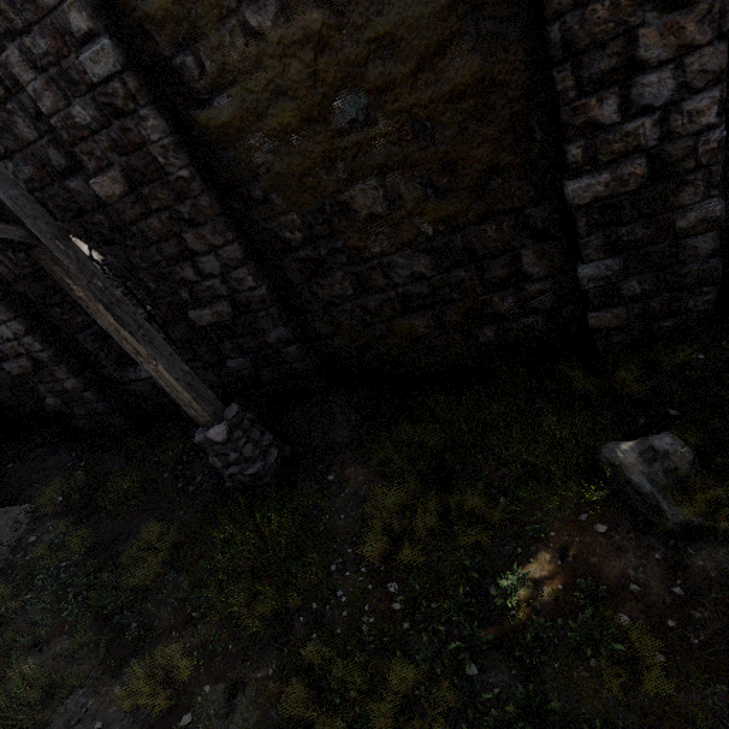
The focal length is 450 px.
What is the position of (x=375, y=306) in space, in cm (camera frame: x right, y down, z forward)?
(18, -80, 659)

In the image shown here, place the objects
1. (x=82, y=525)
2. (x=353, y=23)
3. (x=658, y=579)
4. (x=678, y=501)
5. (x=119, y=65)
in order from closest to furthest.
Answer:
(x=658, y=579), (x=678, y=501), (x=353, y=23), (x=119, y=65), (x=82, y=525)

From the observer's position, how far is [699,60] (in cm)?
393

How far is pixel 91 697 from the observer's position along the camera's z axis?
4.72m

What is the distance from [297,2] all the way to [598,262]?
404 centimetres

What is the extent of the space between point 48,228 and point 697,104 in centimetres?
618

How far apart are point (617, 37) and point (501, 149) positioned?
129 cm

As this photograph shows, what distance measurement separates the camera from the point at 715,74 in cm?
396

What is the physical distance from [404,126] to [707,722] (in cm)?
592

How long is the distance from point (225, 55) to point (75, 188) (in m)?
2.96

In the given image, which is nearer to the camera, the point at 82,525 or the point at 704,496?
the point at 704,496

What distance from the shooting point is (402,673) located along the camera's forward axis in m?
3.78

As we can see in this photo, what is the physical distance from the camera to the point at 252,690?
4.44m

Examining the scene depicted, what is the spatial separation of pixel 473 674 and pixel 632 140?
5121mm

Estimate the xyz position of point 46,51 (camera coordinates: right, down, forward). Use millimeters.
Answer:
(-3354, -3273, 5135)

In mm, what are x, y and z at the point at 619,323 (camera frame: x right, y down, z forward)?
(3137, -479, 5532)

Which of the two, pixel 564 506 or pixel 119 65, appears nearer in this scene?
pixel 564 506

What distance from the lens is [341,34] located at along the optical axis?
4697 millimetres

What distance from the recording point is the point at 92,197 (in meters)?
6.48

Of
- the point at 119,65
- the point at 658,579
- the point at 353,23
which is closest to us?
the point at 658,579

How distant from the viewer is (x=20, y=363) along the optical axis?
339 inches

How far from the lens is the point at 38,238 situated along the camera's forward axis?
461 cm

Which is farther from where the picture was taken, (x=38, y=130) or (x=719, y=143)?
(x=38, y=130)
